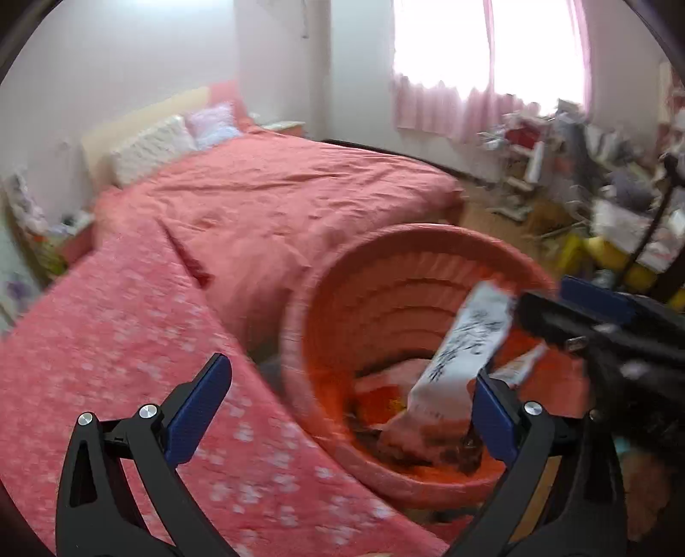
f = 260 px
Input: Estimate the distance between the camera and the spot at <545, 222>.
Output: about 129.4 centimetres
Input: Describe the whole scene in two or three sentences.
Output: A gripper with dark jaws and blue pads is holding a crumpled white wrapper or bag with dark writing at an orange plastic basket that has other litter inside. A pink patterned cloth fills the lower left, and behind it is a bed with pink bedding and pillows. A bright window with pink curtains and a cluttered pile of belongings are in the background.
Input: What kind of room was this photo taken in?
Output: A bedroom
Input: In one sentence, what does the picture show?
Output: A gripper holds a crumpled white wrapper at an orange basket, with a pink-covered bed behind it.
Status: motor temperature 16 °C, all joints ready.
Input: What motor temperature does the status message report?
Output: 16 °C
Input: I want the one farther from the camera, the red plastic trash basket near <300, 309> or the spot at <317, 464>.
Output: the red plastic trash basket near <300, 309>
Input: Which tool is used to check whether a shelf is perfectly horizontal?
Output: A spirit level
